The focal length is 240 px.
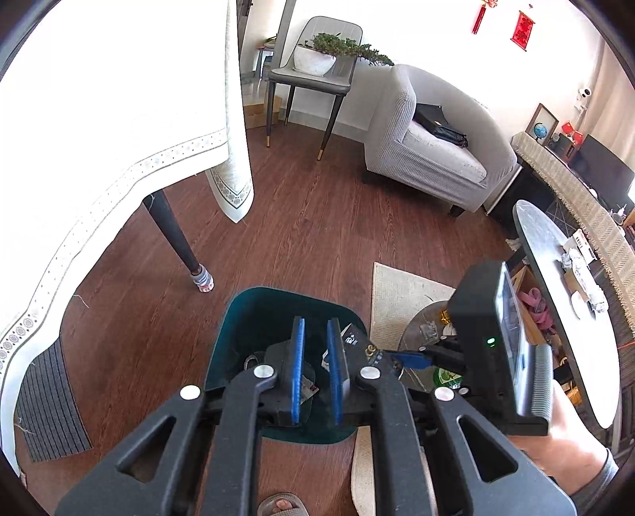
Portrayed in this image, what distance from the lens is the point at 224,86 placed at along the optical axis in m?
0.232

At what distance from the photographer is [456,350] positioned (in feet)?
0.629

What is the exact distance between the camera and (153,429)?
0.044m

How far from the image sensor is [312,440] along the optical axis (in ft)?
0.906

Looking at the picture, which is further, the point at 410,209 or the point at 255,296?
the point at 410,209

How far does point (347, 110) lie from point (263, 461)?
1787 millimetres

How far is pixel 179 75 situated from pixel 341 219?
83.8 cm

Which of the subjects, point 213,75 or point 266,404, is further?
point 213,75

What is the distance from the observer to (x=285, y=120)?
143.8 centimetres

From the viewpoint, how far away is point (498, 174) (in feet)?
2.931

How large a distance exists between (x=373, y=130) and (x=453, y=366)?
113.5 centimetres

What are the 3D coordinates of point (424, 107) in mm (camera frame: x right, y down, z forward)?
(622, -886, 1084)

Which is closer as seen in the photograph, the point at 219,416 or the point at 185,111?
the point at 219,416

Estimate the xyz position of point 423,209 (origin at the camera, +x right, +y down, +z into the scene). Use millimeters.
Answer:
(574, -282, 1184)

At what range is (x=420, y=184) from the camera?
3.472ft

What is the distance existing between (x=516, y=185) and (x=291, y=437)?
6.024ft

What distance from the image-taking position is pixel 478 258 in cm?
107.1
